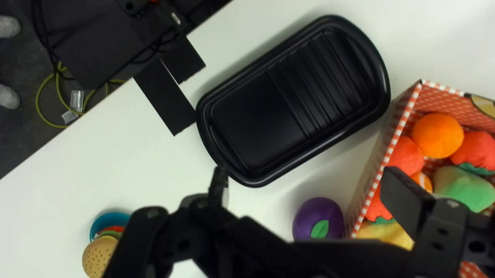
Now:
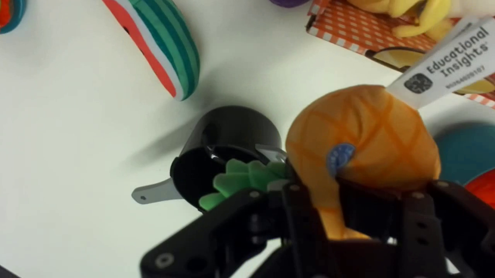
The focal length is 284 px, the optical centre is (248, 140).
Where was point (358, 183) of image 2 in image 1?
moved
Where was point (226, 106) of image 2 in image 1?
out of view
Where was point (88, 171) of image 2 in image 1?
out of view
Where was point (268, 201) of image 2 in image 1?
on the gripper
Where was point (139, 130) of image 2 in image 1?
out of view
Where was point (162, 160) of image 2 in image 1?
out of view
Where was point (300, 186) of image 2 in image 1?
on the gripper
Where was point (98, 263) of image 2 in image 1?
out of view
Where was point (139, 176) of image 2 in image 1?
out of view
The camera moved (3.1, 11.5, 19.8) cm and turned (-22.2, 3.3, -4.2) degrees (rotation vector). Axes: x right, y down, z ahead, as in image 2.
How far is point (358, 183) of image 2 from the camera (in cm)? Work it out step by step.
In image 1: it moved, so can't triangulate
Depth by eye ~ 13.0 cm
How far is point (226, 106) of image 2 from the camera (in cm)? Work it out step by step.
In image 1: out of view, so can't triangulate
Depth by eye ~ 33.6 cm
